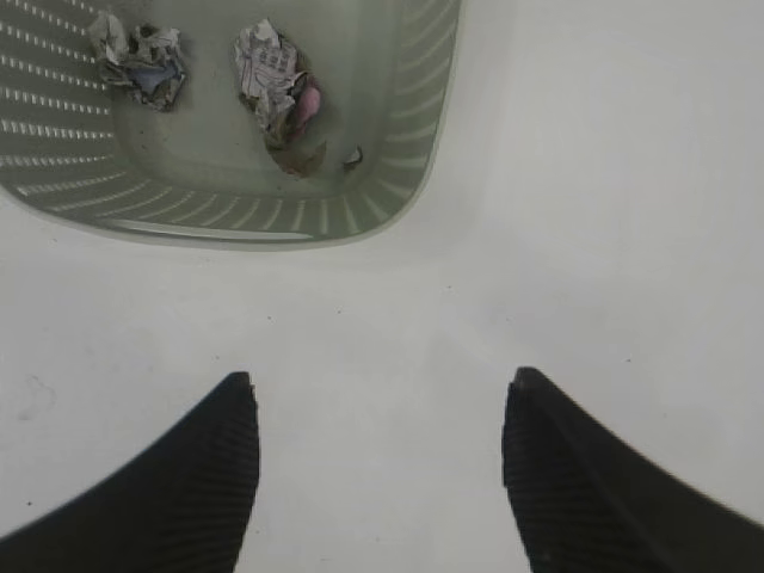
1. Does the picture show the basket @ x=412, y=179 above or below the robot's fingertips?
above
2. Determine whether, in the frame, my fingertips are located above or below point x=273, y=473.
above
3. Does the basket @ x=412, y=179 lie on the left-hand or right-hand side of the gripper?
right
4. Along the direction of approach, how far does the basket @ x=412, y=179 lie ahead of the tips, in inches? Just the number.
3.7
